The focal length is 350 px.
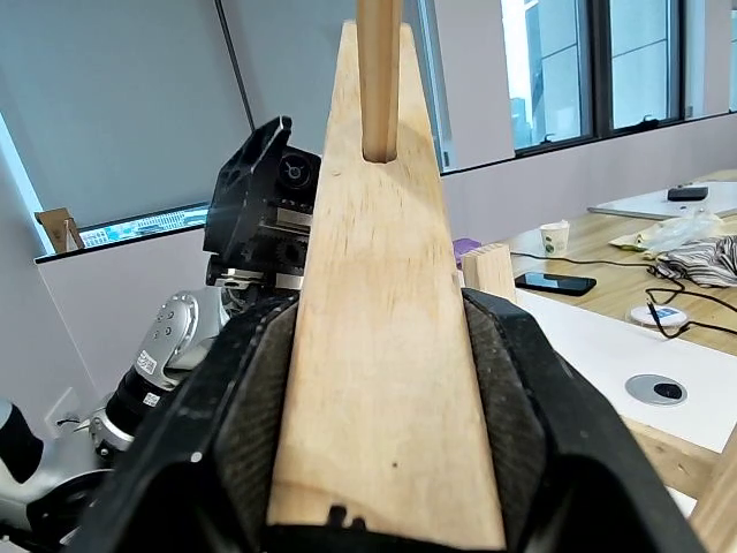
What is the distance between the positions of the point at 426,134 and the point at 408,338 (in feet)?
0.280

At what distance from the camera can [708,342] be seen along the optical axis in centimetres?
47.8

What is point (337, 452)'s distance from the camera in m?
0.068

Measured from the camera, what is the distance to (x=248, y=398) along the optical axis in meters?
0.061

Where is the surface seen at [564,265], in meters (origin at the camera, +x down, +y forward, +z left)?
(-0.056, 0.851, -0.462)

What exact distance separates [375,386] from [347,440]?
0.012 m

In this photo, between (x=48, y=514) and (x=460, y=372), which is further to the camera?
(x=48, y=514)

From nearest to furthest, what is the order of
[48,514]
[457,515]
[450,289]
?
[457,515], [450,289], [48,514]

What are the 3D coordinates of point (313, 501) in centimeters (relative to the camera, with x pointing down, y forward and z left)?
(3.9, 6.3, 1.1)

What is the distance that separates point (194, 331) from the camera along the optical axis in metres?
0.250

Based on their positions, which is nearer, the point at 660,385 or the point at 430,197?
the point at 430,197

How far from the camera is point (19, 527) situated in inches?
9.86

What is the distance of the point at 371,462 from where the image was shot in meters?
0.066

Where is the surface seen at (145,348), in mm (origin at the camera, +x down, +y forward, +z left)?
(45, 264, 173)

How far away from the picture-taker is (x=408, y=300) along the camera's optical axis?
3.39 inches

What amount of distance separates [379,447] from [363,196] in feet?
0.231

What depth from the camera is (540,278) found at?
791 mm

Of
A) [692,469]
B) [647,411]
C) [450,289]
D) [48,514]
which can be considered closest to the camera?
[450,289]

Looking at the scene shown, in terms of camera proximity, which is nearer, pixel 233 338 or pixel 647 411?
pixel 233 338

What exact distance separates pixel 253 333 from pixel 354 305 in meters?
0.025

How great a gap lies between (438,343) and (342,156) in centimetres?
7.2

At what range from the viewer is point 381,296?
0.285 ft

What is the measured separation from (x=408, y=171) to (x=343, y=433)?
7.9 cm
